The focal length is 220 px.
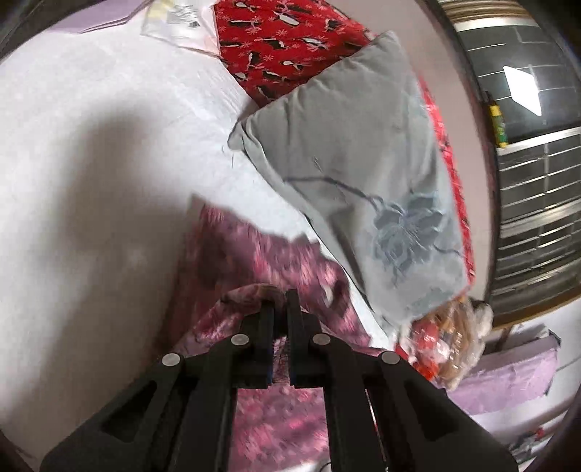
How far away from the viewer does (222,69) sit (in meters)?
0.294

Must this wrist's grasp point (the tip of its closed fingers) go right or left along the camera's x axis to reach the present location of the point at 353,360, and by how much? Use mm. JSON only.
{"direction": "right", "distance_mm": 24}

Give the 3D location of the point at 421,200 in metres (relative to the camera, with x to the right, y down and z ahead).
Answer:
(0.227, -0.063, 0.314)

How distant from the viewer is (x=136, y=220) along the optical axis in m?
0.169

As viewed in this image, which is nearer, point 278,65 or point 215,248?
point 215,248

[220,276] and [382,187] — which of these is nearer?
[220,276]

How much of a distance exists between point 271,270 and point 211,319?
11.0cm

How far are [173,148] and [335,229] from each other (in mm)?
270

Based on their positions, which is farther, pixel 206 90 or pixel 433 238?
pixel 433 238

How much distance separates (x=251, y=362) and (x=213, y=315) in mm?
60

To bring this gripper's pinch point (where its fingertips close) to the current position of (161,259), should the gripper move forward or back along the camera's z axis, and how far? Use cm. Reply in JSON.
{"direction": "forward", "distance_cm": 5.0}

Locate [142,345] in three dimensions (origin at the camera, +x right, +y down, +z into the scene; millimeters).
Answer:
(-118, 89, 147)

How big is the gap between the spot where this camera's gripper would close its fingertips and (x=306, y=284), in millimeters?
155

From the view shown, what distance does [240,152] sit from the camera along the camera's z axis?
287 mm

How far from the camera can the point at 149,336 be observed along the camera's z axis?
0.503 feet

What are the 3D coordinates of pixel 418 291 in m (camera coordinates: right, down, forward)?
(0.309, 0.118, 0.433)

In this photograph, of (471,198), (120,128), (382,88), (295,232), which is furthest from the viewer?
(471,198)

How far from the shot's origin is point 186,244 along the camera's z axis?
0.203 m

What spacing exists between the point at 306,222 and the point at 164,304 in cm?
25.3

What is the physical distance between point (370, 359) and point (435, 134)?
37.0 centimetres

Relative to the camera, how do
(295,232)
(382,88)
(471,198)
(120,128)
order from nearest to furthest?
(120,128), (382,88), (295,232), (471,198)

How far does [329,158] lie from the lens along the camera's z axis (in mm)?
295

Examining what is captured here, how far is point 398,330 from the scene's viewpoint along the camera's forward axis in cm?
75.1

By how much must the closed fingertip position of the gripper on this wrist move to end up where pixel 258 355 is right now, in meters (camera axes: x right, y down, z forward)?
(-0.008, 0.006, -0.059)

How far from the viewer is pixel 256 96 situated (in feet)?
1.164

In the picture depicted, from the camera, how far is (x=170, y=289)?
0.594 feet

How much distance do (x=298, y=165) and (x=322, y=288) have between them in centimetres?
17.7
